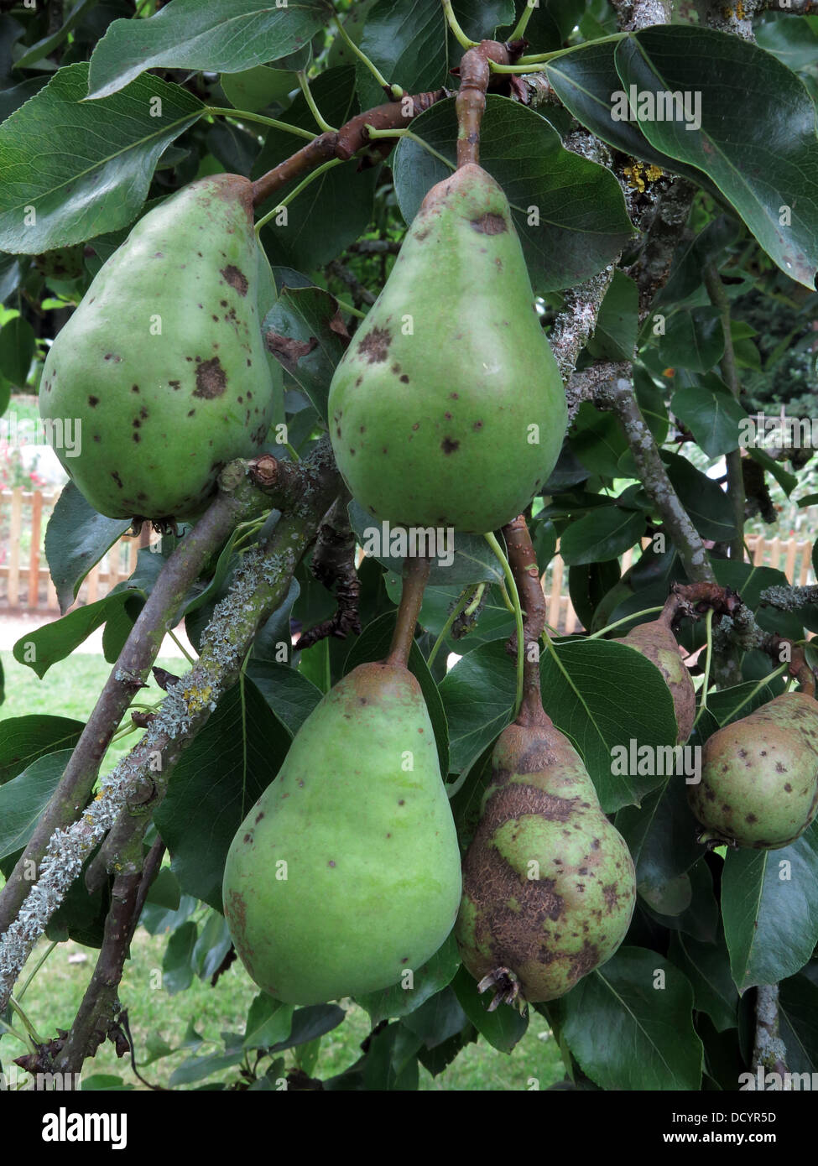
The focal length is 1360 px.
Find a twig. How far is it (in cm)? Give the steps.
Position in the image: (735, 389)
Endpoints: (712, 263), (740, 562)
Apparent size = √((740 − 712)² + (562 − 263)²) = 300 px
True size ≈ 17.0 cm
Distance = focal length × true size ÷ apparent size = 1360 × 17.0 ÷ 300 = 77.1 cm
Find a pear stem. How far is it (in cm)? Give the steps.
Position in the image: (531, 612)
Endpoints: (519, 514), (536, 720)
Apparent size = √((536 − 519)² + (720 − 514)²) = 207 px
True size ≈ 6.2 cm
Distance = focal length × true size ÷ apparent size = 1360 × 6.2 ÷ 207 = 40.7 cm
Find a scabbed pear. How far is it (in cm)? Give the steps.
Position in the image: (451, 374)
Endpoints: (435, 525), (472, 164)
Apparent size = √((472 − 435)² + (525 − 164)²) = 363 px
True size ≈ 9.1 cm
Distance = focal length × true size ÷ apparent size = 1360 × 9.1 ÷ 363 = 34.1 cm
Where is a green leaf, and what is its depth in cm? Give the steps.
Position in the image: (525, 189)
Endpoints: (414, 122), (621, 247)
Apparent size = √((621 − 414)² + (247 − 122)²) = 242 px
True size ≈ 7.2 cm
Distance = focal length × true size ÷ apparent size = 1360 × 7.2 ÷ 242 = 40.5 cm
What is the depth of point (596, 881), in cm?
38.5
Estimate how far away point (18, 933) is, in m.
0.35
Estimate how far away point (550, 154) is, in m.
0.39
